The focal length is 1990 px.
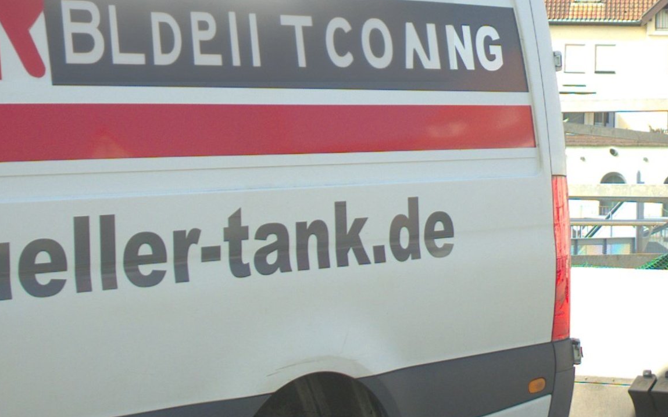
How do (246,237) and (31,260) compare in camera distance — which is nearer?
(31,260)

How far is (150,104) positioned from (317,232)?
0.74m

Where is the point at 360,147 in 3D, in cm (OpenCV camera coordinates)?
(8, -18, 593)

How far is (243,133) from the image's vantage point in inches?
220

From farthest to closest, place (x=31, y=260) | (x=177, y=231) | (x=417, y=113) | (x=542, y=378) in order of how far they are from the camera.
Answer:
(x=542, y=378) > (x=417, y=113) > (x=177, y=231) > (x=31, y=260)

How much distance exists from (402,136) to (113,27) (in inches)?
48.8

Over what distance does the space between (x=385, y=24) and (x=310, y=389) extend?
1.17 metres

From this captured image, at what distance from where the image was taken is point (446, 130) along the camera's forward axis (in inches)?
248

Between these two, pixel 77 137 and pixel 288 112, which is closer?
pixel 77 137

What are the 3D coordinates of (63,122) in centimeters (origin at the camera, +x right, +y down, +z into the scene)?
(-69, -22, 507)

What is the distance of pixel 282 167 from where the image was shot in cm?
567

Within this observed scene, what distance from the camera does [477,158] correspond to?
251 inches

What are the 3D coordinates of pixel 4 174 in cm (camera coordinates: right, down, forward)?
(-81, -8, 491)

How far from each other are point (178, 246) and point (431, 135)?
1225 mm

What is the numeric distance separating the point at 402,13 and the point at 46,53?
1519 mm

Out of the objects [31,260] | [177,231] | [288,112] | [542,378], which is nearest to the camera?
[31,260]

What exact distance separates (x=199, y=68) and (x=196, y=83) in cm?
4

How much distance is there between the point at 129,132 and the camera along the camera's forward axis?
206 inches

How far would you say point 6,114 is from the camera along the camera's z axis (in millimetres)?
4918

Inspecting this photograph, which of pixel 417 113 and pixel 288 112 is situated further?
pixel 417 113

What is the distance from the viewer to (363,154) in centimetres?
595

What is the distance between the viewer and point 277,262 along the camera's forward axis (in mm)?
5638

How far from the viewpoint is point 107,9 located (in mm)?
5194
